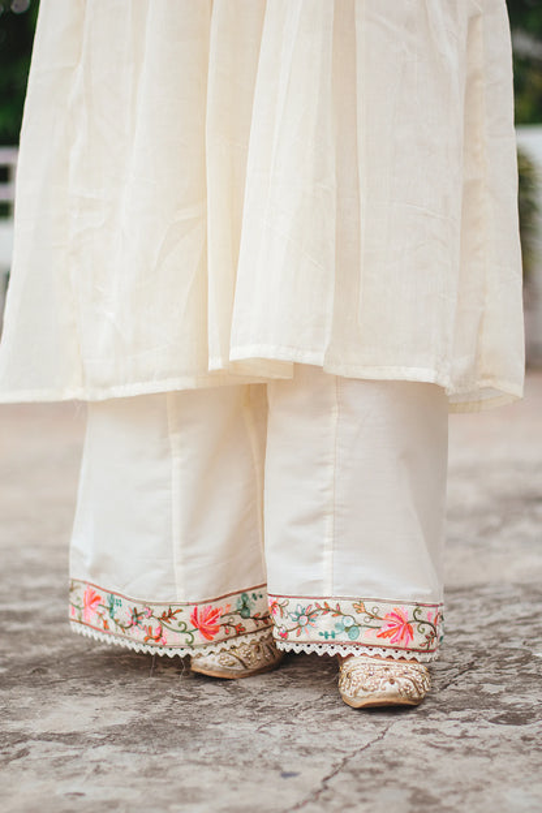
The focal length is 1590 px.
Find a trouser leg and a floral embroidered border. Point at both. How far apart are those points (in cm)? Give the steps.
Trouser leg: pixel (356, 513), depth ~ 166.5 cm
Floral embroidered border: pixel (168, 618), depth ~ 174.9 cm
Offset in the image plane ~ 23.6 cm
Depth offset = 174.9 - 166.5 = 8.4 cm
Total distance = sqrt(offset in the image plane**2 + depth offset**2) = sqrt(23.6**2 + 8.4**2) = 25.1 cm
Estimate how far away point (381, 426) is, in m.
1.663
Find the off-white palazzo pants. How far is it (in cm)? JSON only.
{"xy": [266, 516], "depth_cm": 171.3}
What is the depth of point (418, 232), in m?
1.631
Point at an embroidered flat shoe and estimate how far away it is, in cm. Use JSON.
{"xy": [239, 659], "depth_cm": 177.0}
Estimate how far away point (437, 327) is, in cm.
163.1
